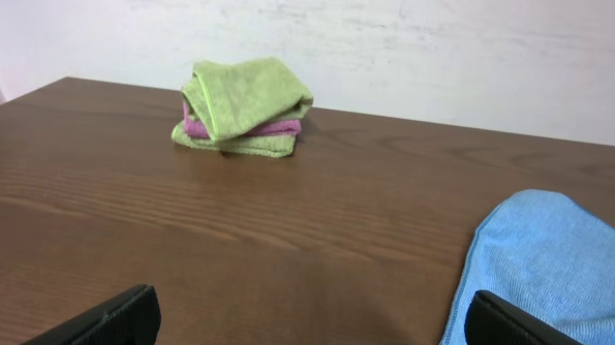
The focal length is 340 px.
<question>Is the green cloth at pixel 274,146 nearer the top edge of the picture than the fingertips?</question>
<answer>yes</answer>
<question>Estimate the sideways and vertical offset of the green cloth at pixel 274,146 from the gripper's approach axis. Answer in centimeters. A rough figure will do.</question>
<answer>5 cm to the left, 8 cm down</answer>
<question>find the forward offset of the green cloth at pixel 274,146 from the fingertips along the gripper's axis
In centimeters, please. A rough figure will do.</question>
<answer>roughly 37 cm</answer>
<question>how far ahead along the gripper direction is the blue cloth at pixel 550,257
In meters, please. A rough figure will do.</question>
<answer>roughly 0.21 m</answer>
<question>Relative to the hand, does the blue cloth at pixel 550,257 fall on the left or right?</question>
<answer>right</answer>
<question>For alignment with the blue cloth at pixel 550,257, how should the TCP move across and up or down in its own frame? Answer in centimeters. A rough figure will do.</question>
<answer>25 cm to the right, 15 cm down</answer>
